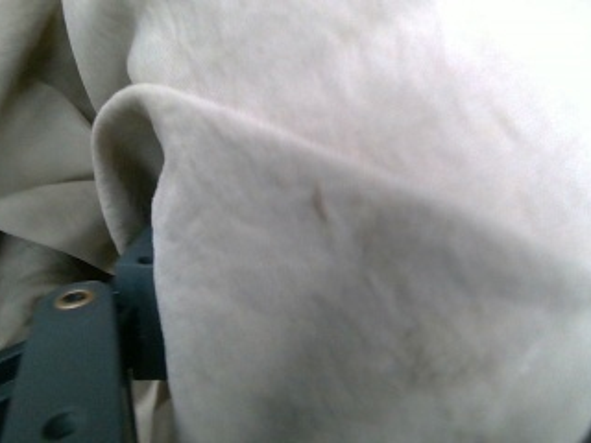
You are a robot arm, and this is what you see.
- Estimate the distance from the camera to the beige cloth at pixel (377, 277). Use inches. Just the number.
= 2.1
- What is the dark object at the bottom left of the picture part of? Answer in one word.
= Gripper
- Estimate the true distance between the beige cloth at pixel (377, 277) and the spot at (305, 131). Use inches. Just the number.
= 0.9
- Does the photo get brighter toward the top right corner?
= Yes, the top right corner is very bright, almost white.
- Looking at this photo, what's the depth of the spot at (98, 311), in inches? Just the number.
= 2.8
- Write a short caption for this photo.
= A close-up of pale, wrinkled fabric with a fold running across it, beside a dark gripper.
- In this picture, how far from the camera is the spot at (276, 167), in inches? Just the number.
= 2.2
